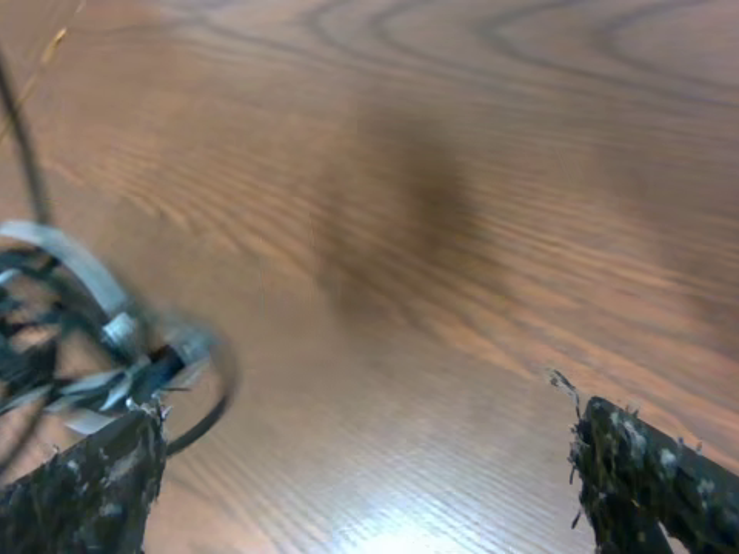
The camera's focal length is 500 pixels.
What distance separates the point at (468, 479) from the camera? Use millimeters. Approx. 301mm.
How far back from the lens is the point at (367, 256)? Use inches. Approx. 15in.
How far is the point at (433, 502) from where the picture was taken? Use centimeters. Approx. 31cm.
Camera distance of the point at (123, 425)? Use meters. Approx. 0.09m.
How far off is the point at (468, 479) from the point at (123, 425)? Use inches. Approx. 10in.
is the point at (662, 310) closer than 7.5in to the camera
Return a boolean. False
